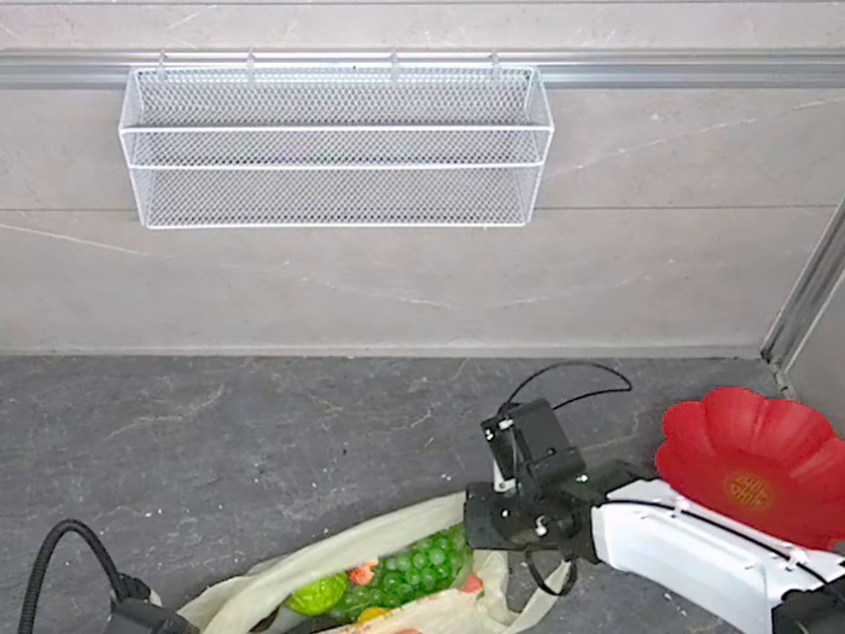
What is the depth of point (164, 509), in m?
1.069
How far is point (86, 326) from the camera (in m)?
1.234
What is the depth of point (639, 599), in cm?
99.5
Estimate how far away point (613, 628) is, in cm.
97.3
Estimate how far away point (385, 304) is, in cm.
120.0
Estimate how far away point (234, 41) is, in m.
0.928
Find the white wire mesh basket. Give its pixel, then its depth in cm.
(229, 158), 90.1 cm
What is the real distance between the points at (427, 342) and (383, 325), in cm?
7.6
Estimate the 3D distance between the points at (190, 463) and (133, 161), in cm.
38.5
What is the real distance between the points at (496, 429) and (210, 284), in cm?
53.6
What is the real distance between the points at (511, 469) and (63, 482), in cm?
59.4
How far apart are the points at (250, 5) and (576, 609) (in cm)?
73.4
